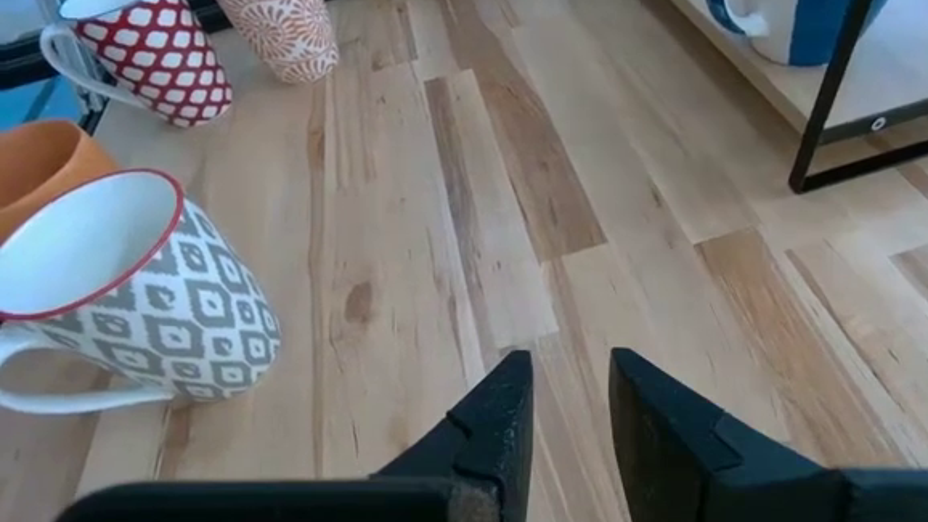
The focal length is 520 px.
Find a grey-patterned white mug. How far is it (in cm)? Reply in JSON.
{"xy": [130, 291], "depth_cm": 20.7}
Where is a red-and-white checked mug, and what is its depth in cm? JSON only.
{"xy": [137, 26], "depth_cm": 38.5}
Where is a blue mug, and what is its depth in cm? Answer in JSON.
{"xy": [790, 26], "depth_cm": 28.4}
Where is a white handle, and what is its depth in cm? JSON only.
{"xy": [55, 403], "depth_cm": 23.3}
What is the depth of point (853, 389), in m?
0.237
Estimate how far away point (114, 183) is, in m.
0.248
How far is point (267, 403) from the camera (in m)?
0.281
